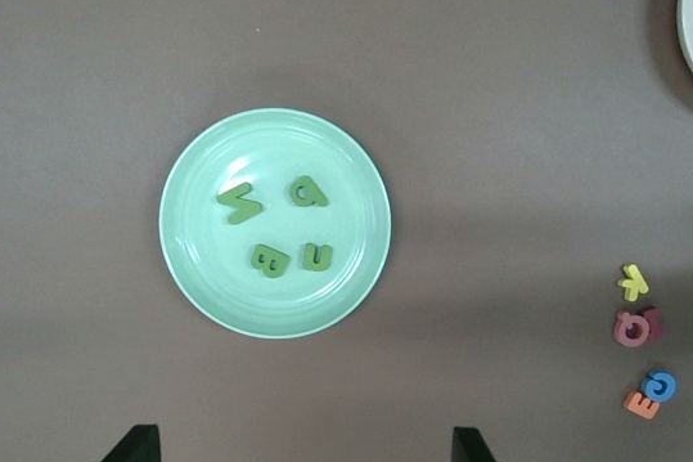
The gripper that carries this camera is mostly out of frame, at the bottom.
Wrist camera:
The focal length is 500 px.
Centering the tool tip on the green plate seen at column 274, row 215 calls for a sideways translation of 0.05 m left.
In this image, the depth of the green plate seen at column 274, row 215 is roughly 0.45 m.
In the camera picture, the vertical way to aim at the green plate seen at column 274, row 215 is up.
